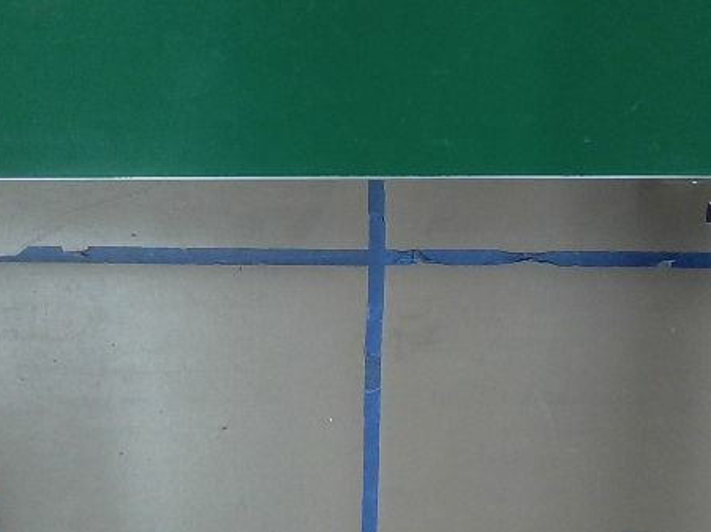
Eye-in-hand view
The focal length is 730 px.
The point at x=615, y=490 lies at roughly 474 millimeters from the camera.
The point at x=21, y=251 appears at a camera distance of 440 millimeters.
The point at x=500, y=221 sits deeper in the scene than the point at x=598, y=29, by 82 millimeters.
Relative to the camera, the point at x=62, y=228 sits at a depth of 439 millimeters.
Straight-line distance, the point at x=500, y=221 to the point at x=62, y=228: 264 millimeters.
The point at x=158, y=78 is at a depth of 360 millimeters.
From the lens, the point at x=354, y=485 is about 467 millimeters away.
The distance from the point at x=598, y=29 to the point at x=615, y=490 is 286 millimeters.
